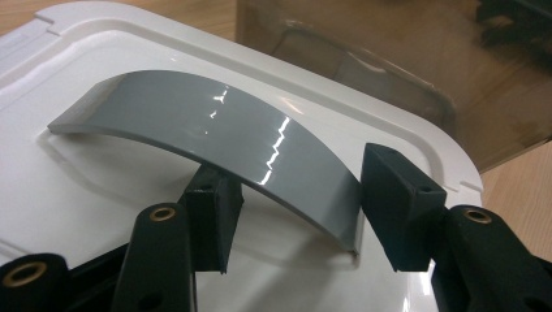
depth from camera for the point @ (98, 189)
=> I'd say 0.100 metres.
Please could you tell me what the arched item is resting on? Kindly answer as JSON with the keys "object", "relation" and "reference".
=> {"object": "arched grey strip", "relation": "on", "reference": "white plastic surface"}
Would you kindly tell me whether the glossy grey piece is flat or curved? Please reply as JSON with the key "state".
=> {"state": "curved"}
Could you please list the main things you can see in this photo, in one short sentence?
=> I can see a curved grey strip, a white plastic surface with a raised rim, black gripper fingers, a brownish see-through container and some wooden surface.
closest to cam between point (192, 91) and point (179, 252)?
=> Closer: point (179, 252)
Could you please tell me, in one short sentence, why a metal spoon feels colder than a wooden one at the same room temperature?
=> Metal conducts heat away from your hand faster than wood does.
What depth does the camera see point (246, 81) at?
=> 0.174 metres or so.
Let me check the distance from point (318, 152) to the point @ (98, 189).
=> They're about 0.079 metres apart.
